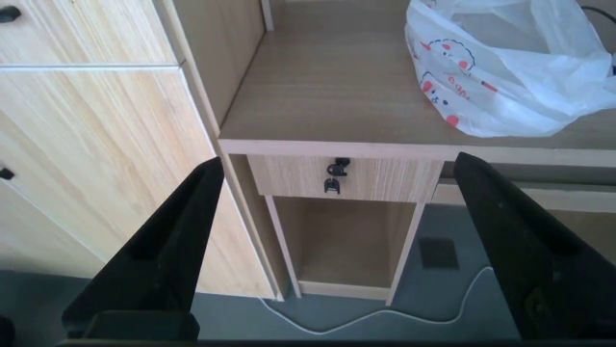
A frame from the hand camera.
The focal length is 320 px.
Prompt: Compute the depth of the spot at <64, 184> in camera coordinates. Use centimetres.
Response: 57.4 cm.

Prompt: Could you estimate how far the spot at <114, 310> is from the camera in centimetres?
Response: 6.7 cm.

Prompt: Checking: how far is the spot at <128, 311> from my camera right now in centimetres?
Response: 6.7 cm.

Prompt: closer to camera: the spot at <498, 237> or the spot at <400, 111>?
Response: The spot at <498, 237>.

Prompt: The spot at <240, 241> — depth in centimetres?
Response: 67.0 cm.

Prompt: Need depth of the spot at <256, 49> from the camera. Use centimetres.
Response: 58.8 cm.

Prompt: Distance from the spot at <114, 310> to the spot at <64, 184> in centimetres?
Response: 65.3 cm.

